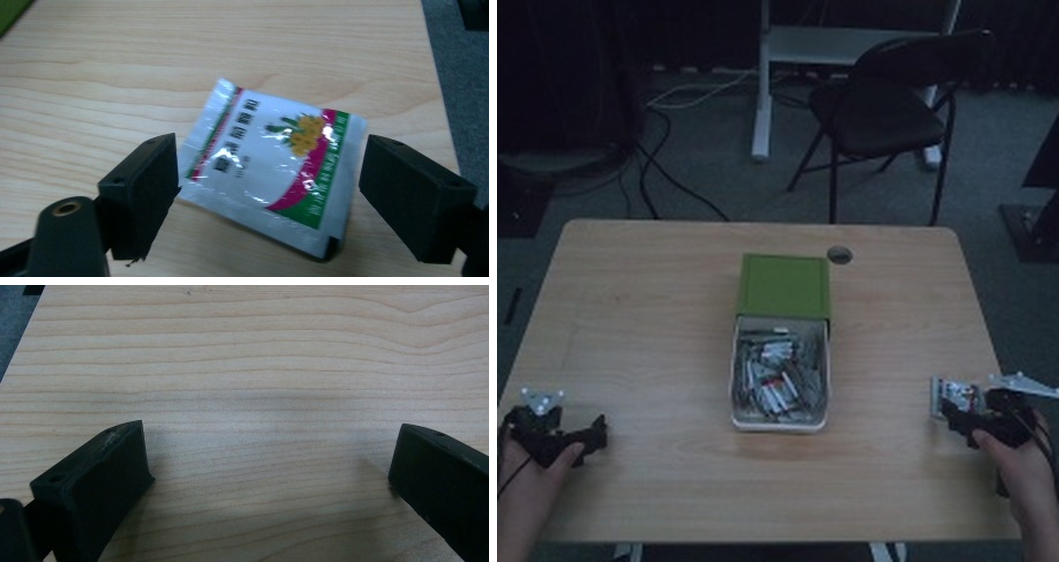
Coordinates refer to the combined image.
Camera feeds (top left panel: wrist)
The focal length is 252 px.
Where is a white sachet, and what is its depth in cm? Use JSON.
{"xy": [271, 167], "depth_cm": 11.8}
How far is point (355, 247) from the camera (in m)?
0.104
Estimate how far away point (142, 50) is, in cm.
17.2
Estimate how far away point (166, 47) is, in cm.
17.1
